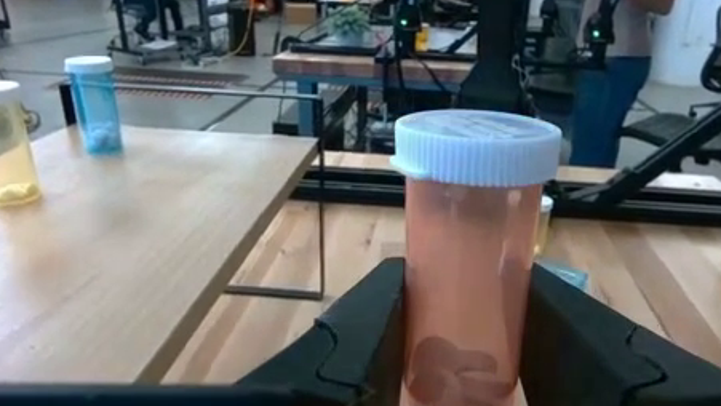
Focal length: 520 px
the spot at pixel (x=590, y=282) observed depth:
481 millimetres
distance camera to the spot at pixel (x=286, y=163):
356 millimetres
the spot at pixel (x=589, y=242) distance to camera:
550 millimetres
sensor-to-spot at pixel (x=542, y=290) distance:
86 millimetres
